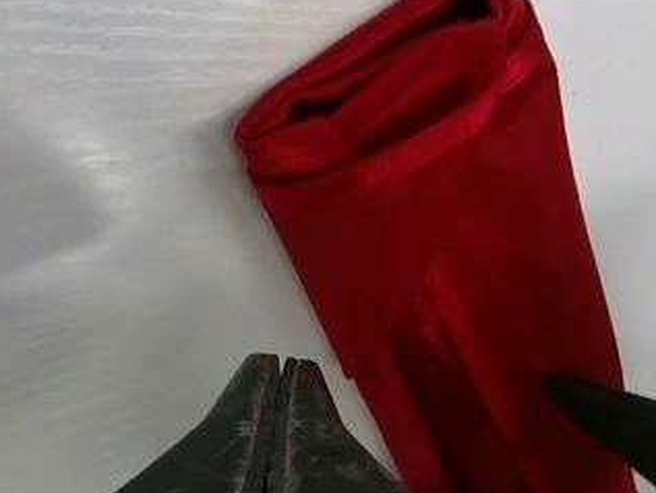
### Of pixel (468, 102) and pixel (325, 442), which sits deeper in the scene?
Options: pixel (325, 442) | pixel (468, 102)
pixel (468, 102)

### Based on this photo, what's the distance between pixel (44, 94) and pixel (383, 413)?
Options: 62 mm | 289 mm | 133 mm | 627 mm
133 mm

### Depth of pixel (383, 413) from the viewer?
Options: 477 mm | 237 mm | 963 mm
237 mm

